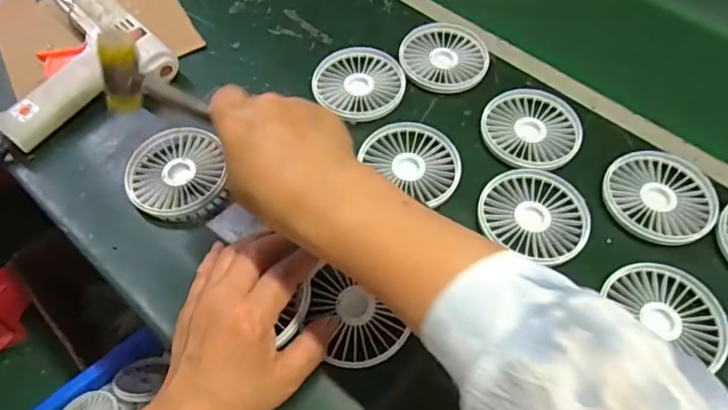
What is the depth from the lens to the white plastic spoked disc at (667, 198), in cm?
43.5
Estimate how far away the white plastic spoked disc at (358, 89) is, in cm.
51.5
